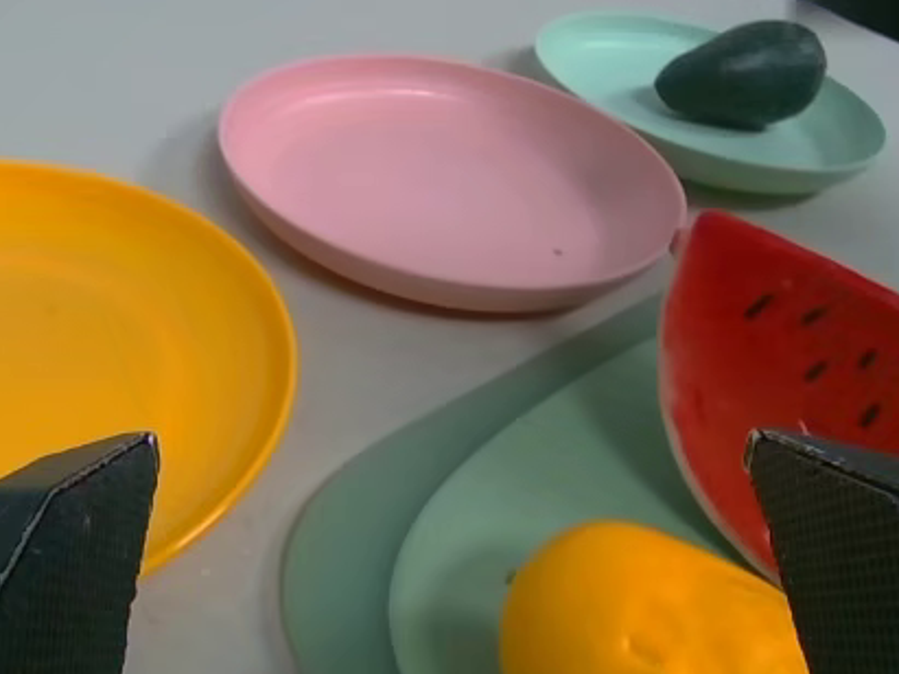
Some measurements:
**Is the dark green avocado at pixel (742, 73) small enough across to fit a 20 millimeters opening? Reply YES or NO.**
NO.

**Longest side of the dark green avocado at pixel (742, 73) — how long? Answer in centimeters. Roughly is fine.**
8 centimeters.

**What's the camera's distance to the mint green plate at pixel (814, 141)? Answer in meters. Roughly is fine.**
0.45 meters.

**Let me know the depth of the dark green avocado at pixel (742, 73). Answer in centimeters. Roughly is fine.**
42 centimeters.

